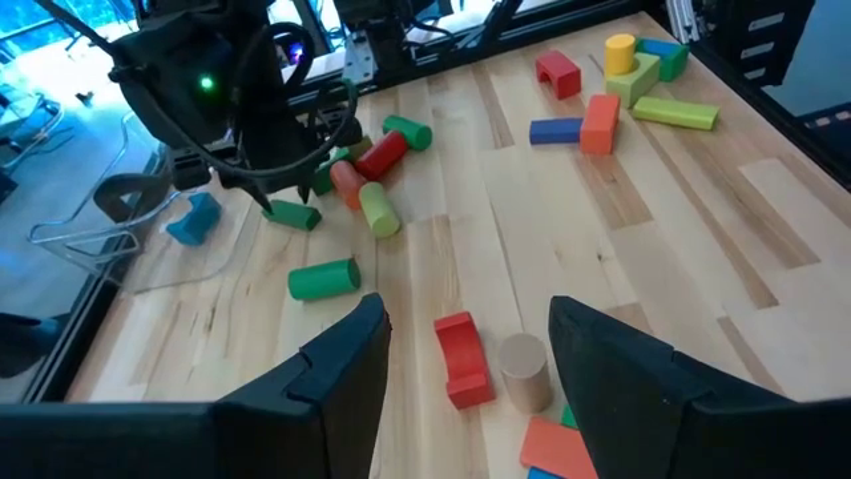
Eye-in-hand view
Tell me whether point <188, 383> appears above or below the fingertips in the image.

below

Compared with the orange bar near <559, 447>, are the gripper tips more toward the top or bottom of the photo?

top

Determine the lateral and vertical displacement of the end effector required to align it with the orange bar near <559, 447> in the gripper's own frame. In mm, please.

right: 69mm and down: 153mm

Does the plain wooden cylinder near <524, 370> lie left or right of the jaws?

right

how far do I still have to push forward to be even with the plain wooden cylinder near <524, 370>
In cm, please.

11.7cm

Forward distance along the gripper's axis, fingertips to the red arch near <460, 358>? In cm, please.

17.9cm

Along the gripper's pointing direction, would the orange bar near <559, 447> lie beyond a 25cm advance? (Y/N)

N

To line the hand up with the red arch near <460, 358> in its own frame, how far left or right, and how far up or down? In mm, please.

right: 13mm and down: 137mm

